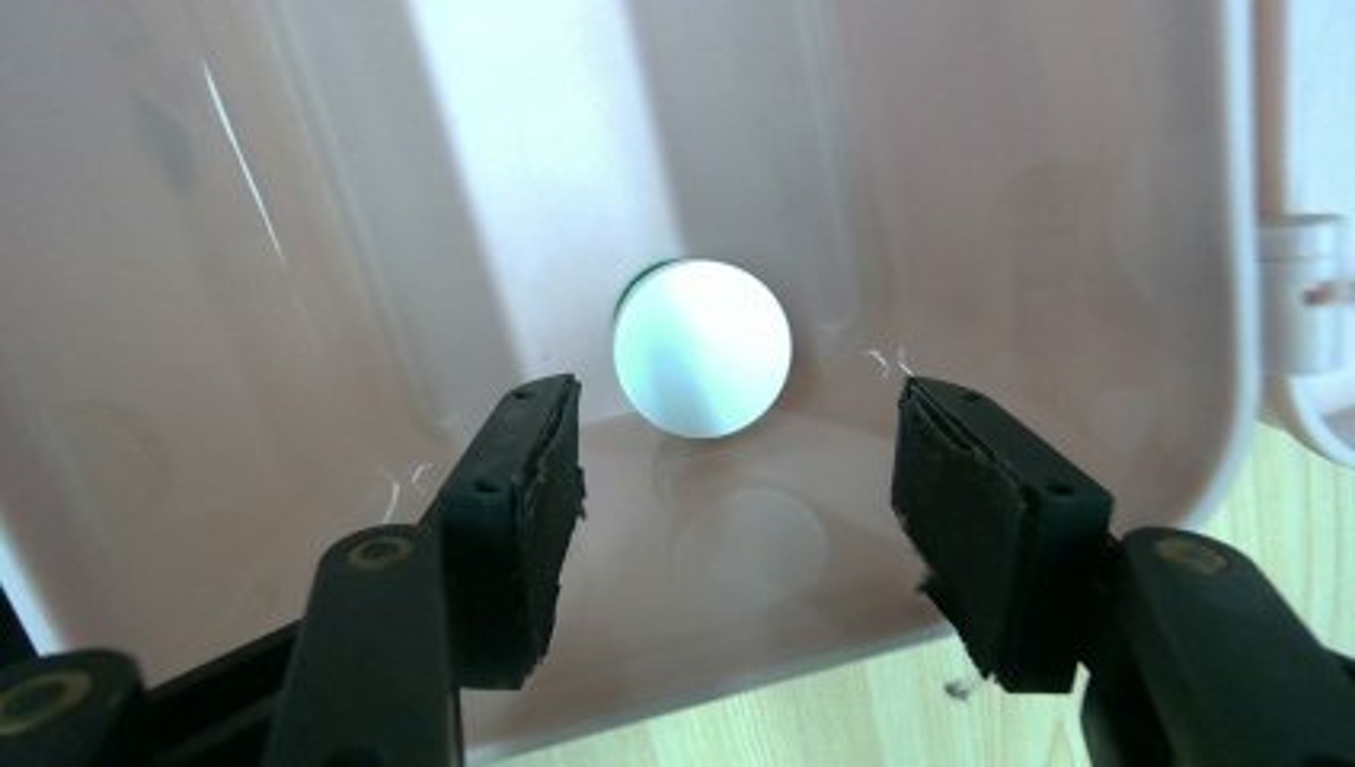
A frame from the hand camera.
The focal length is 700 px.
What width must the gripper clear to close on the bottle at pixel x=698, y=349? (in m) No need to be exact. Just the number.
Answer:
0.04
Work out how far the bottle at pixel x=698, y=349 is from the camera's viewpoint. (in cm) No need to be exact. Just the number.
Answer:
15
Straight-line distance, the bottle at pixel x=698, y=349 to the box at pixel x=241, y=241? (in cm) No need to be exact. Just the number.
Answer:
13
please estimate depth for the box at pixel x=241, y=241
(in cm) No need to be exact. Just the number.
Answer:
19
